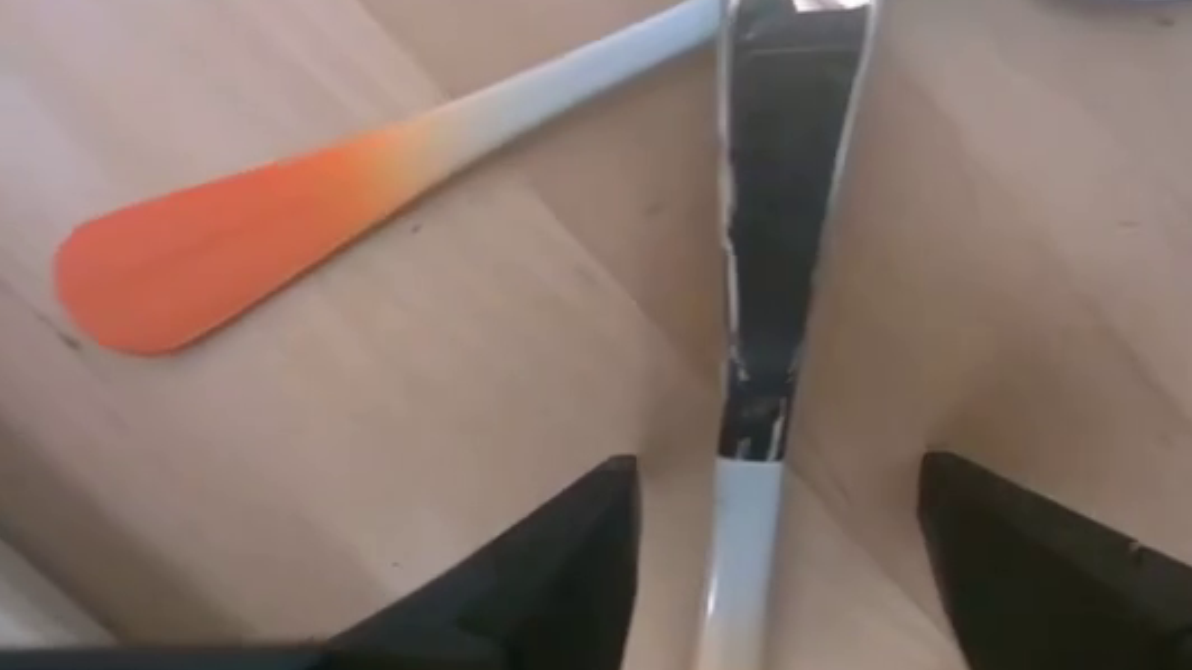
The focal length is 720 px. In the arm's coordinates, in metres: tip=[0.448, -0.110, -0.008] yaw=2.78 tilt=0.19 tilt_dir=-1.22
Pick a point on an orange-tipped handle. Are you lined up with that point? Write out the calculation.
Orange-tipped handle: at (187, 256)
Where the gripper would land: (776, 489)
Error right in the picture ≈ -0.084 m
Error up in the picture ≈ 0.035 m
Picture right, in the arm's axes = (cos(yaw), sin(yaw)) = (cos(2.78), sin(2.78)) = (-0.935, 0.354)
Picture up, in the arm's axes = (-sin(yaw), cos(yaw)) = (-0.354, -0.935)
Move = error right × picture right + error up × picture up = -0.084 × (-0.935, 0.354) + 0.035 × (-0.354, -0.935) = (0.066, -0.062) m
Goal = tip + move = (0.448, -0.110) + (0.066, -0.062) = (0.514, -0.172) m
Distance to move = √(0.066² + (-0.062)²) = 0.091 m
Lined up (within 0.02 m)? 0.091 ≥ 0.02, so no
